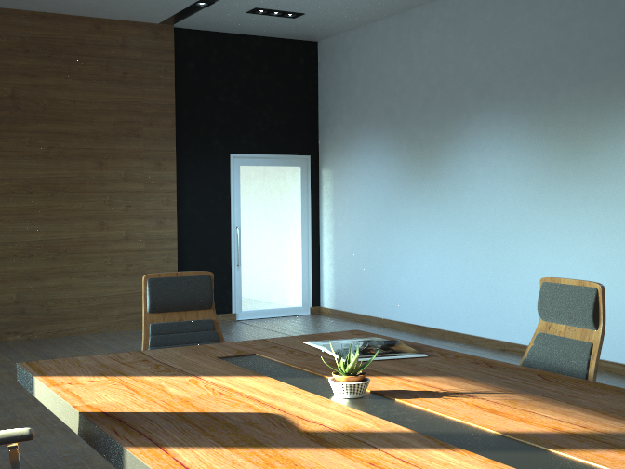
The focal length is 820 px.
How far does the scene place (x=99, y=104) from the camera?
31.4ft

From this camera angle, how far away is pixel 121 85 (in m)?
9.72

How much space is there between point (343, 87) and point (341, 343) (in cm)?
735

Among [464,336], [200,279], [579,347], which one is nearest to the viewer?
[579,347]

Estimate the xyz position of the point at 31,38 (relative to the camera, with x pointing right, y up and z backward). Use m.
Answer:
(-3.18, 2.21, -9.16)

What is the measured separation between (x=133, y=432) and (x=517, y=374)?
1569mm

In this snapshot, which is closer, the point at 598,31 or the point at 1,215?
the point at 598,31

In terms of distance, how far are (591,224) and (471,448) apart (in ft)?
18.2

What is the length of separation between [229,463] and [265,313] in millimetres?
8809

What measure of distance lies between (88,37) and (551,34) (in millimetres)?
5144

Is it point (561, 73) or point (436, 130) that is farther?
point (436, 130)

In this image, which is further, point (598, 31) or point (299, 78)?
point (299, 78)

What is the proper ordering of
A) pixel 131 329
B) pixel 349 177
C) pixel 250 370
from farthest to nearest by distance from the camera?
pixel 349 177 → pixel 131 329 → pixel 250 370

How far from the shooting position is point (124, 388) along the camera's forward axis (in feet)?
9.89

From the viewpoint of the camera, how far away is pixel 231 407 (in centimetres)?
273

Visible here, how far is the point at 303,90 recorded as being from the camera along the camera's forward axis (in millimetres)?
11136

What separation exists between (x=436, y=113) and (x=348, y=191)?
1.94 meters

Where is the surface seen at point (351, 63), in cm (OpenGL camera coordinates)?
(49, 218, -1056)

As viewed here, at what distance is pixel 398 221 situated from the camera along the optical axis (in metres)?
9.80

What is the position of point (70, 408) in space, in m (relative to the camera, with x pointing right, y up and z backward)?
(-0.82, -0.59, -2.76)

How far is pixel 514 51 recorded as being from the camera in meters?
8.14

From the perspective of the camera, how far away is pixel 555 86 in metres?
7.71

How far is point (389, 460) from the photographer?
2.16 meters
